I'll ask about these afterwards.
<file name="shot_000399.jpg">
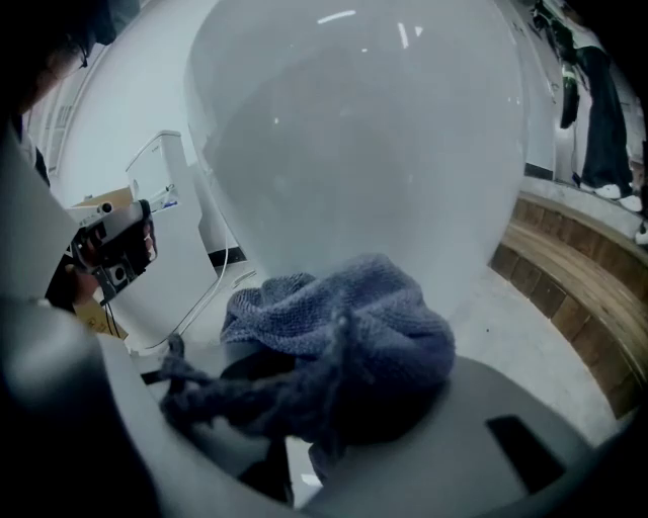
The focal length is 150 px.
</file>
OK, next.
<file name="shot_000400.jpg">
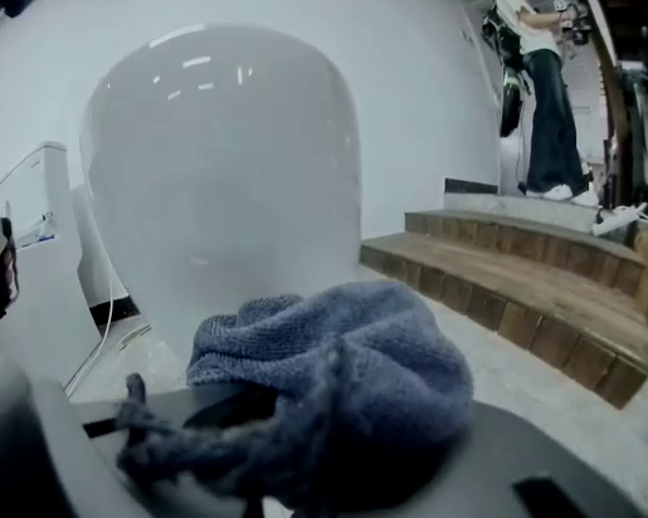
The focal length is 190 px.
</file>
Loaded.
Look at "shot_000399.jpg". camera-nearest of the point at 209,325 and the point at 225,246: point at 209,325
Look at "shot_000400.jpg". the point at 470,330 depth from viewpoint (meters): 0.381
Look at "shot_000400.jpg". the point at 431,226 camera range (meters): 0.901
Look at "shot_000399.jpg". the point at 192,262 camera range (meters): 0.522
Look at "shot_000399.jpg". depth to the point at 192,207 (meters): 0.524
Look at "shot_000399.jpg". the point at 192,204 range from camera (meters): 0.523
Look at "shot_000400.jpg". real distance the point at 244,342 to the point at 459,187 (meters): 1.493
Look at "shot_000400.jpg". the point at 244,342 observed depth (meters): 0.083
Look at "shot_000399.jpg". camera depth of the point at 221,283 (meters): 0.613
